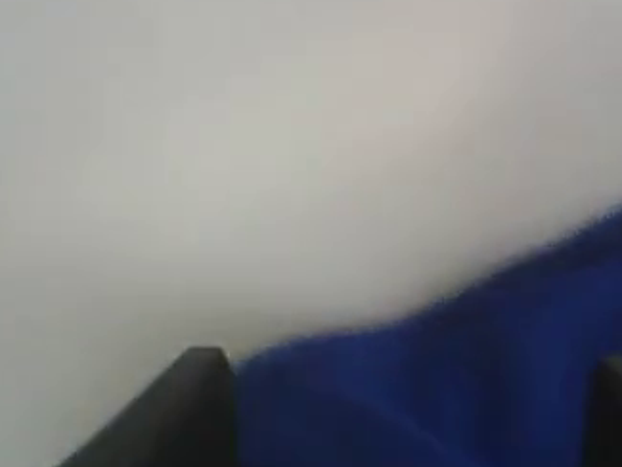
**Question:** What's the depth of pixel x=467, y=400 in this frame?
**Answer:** It's roughly 24.3 cm from the lens.

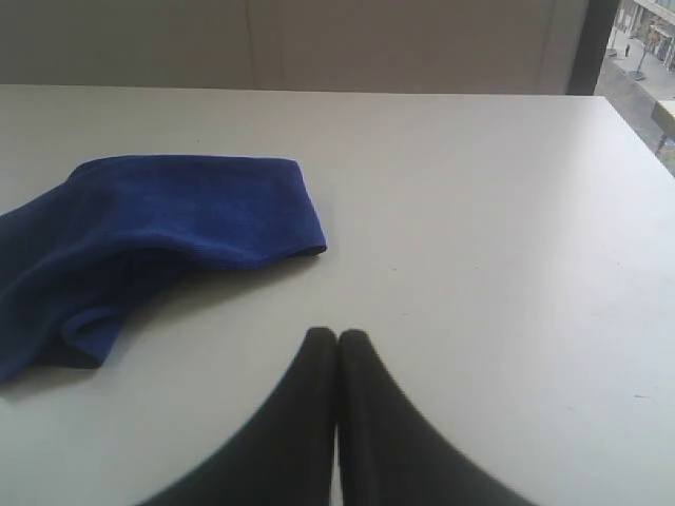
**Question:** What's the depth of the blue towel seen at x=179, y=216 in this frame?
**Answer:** It's roughly 37.7 cm from the lens.

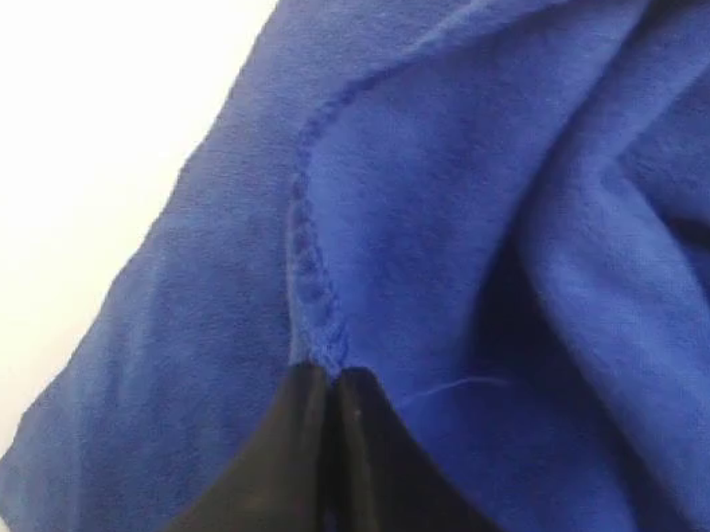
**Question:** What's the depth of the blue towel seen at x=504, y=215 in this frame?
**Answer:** It's roughly 17.5 cm from the lens.

